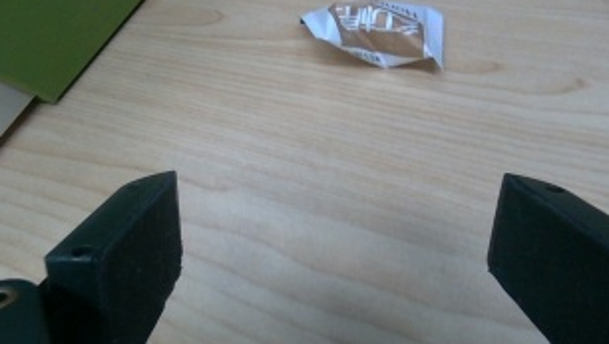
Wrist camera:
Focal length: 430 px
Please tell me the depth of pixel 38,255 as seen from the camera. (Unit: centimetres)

The camera is 14.8 centimetres from pixel 38,255.

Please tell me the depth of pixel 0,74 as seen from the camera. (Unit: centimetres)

The camera is 16.1 centimetres from pixel 0,74.

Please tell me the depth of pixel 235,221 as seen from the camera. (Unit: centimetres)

The camera is 15.2 centimetres from pixel 235,221.

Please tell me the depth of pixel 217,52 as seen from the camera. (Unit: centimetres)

The camera is 20.4 centimetres from pixel 217,52.

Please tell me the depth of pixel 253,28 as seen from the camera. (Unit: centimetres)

The camera is 21.3 centimetres from pixel 253,28.

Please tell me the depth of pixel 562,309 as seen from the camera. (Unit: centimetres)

The camera is 7.8 centimetres from pixel 562,309.

